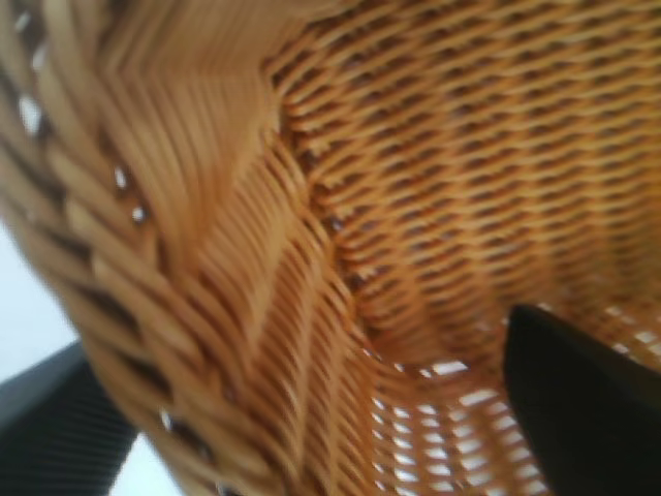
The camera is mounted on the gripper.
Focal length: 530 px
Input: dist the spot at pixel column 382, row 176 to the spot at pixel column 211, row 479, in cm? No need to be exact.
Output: About 9 cm
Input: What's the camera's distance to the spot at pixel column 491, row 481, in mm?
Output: About 162 mm
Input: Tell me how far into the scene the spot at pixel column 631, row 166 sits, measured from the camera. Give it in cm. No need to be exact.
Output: About 16 cm
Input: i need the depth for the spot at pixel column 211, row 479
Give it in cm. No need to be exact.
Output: About 8 cm
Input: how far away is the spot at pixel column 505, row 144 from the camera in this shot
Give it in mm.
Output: About 154 mm
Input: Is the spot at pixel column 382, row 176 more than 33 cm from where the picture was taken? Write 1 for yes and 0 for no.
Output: 0
